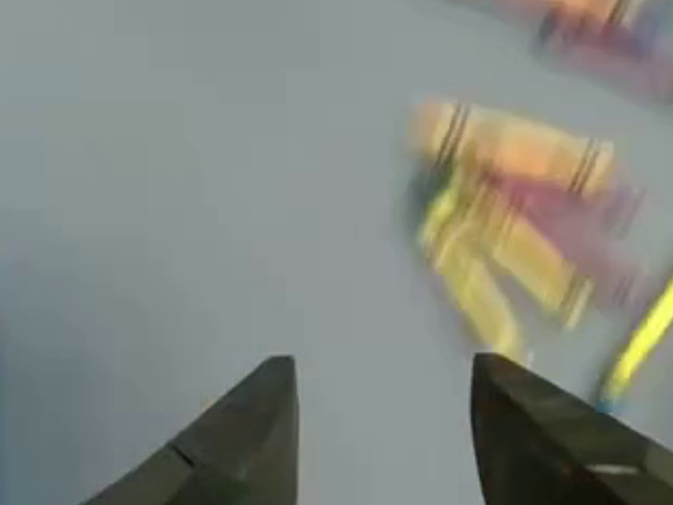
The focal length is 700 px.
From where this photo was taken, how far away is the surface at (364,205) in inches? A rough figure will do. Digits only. 11
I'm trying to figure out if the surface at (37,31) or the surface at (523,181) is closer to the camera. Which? surface at (37,31)
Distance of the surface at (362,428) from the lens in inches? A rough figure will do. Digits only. 10
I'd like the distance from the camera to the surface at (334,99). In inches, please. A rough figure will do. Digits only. 11
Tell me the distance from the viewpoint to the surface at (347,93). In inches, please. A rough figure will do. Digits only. 11
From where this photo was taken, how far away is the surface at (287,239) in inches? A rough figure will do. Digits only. 10
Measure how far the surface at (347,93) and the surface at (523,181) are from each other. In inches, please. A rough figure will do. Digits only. 3
